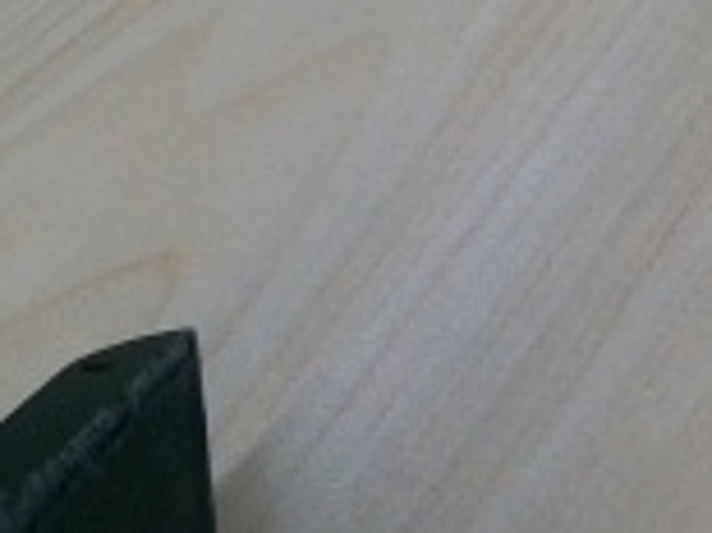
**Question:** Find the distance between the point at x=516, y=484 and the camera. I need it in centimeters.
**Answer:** 10.4 cm

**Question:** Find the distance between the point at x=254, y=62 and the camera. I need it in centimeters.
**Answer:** 14.0 cm

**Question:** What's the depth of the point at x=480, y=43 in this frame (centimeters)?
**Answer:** 13.7 cm

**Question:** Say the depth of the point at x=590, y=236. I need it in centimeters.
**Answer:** 11.9 cm

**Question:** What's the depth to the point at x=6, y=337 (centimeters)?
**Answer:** 12.2 cm

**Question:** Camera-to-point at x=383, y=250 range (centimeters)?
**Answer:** 12.2 cm

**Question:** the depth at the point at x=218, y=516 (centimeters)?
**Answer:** 10.7 cm

